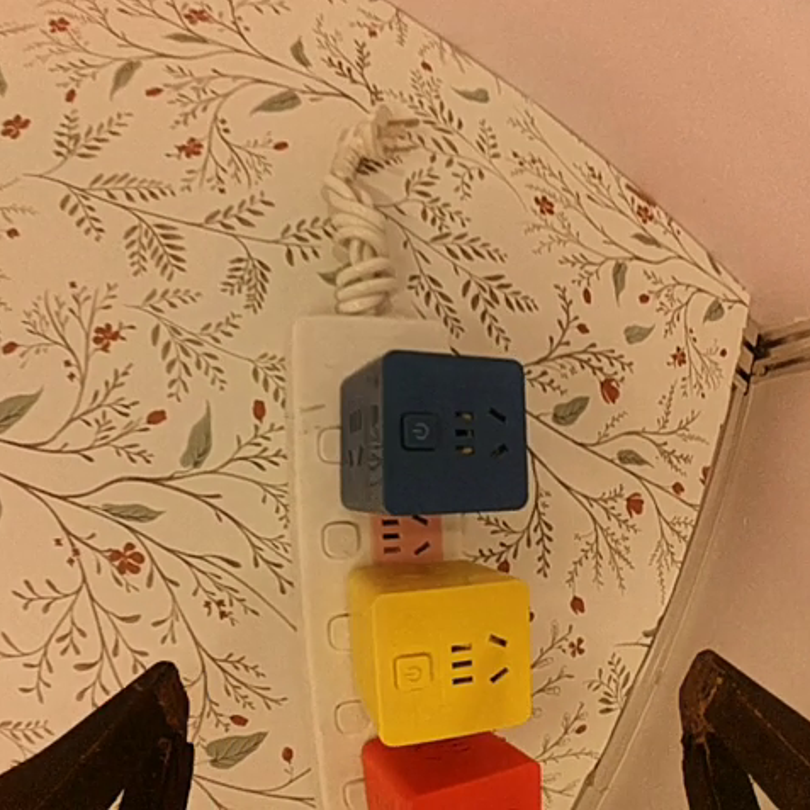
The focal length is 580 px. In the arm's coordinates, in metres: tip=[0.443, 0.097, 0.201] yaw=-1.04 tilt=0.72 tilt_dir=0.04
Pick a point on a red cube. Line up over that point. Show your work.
Red cube: pixel (479, 771)
Where the gripper would land: (283, 582)
Gap right in the picture: about 0.061 m
Gap up in the picture: about -0.073 m
Picture right, in the arm's axes = (cos(yaw), sin(yaw)) = (cos(-1.04), sin(-1.04)) = (0.506, -0.862)
Picture up, in the arm's axes = (-sin(yaw), cos(yaw)) = (0.862, 0.506)
Move = gap right * picture right + gap up * picture up = 0.061 * (0.506, -0.862) + (-0.073) * (0.862, 0.506) = (-0.032, -0.090) m
New position = tip + move = (0.443, 0.097) + (-0.032, -0.090) = (0.411, 0.007) m
Length of the move = sqrt((-0.032)^2 + (-0.090)^2) = 0.096 m
Lined up before moving (within 0.02 m)? 0.096 >= 0.02, so no
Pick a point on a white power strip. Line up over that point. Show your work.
White power strip: pixel (331, 347)
Where the gripper would land: (283, 582)
Gap right in the picture: about 0.017 m
Gap up in the picture: about 0.108 m
Picture right, in the arm's axes = (cos(yaw), sin(yaw)) = (cos(-1.04), sin(-1.04)) = (0.506, -0.862)
Picture up, in the arm's axes = (-sin(yaw), cos(yaw)) = (0.862, 0.506)
Move = gap right * picture right + gap up * picture up = 0.017 * (0.506, -0.862) + 0.108 * (0.862, 0.506) = (0.102, 0.040) m
New position = tip + move = (0.443, 0.097) + (0.102, 0.040) = (0.545, 0.137) m
Length of the move = sqrt(0.102^2 + 0.040^2) = 0.110 m
Lined up before moving (within 0.02 m)? 0.110 >= 0.02, so no
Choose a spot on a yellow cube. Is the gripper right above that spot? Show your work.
Yellow cube: pixel (437, 630)
Where the gripper would land: (283, 582)
Gap right in the picture: about 0.040 m
Gap up in the picture: about -0.009 m
Picture right, in the arm's axes = (cos(yaw), sin(yaw)) = (cos(-1.04), sin(-1.04)) = (0.506, -0.862)
Picture up, in the arm's axes = (-sin(yaw), cos(yaw)) = (0.862, 0.506)
Move = gap right * picture right + gap up * picture up = 0.040 * (0.506, -0.862) + (-0.009) * (0.862, 0.506) = (0.012, -0.039) m
New position = tip + move = (0.443, 0.097) + (0.012, -0.039) = (0.455, 0.058) m
Length of the move = sqrt(0.012^2 + (-0.039)^2) = 0.041 m
Lined up (within 0.02 m)? 0.041 >= 0.02, so no
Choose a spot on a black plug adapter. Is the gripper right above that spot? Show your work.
Black plug adapter: pixel (433, 423)
Where the gripper would land: (283, 582)
Gap right in the picture: about 0.040 m
Gap up in the picture: about 0.065 m
Picture right, in the arm's axes = (cos(yaw), sin(yaw)) = (cos(-1.04), sin(-1.04)) = (0.506, -0.862)
Picture up, in the arm's axes = (-sin(yaw), cos(yaw)) = (0.862, 0.506)
Move = gap right * picture right + gap up * picture up = 0.040 * (0.506, -0.862) + 0.065 * (0.862, 0.506) = (0.076, -0.002) m
New position = tip + move = (0.443, 0.097) + (0.076, -0.002) = (0.519, 0.095) m
Length of the move = sqrt(0.076^2 + (-0.002)^2) = 0.076 m
Lined up (within 0.02 m)? 0.076 >= 0.02, so no
